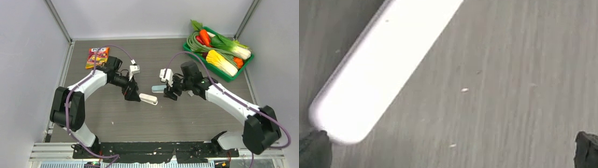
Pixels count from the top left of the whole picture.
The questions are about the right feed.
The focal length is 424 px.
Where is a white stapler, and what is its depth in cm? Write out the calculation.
Location: (391, 50)
Edges: (365, 28), (418, 66)
Size in the image = sqrt((418 - 365)**2 + (66 - 28)**2) = 65 px
True size ~ 3.0 cm
Depth = focal length * true size / size in the image = 424 * 3.0 / 65 = 19.6 cm
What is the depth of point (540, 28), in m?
0.286
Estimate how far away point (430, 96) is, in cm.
24.9
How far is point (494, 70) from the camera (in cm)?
26.8
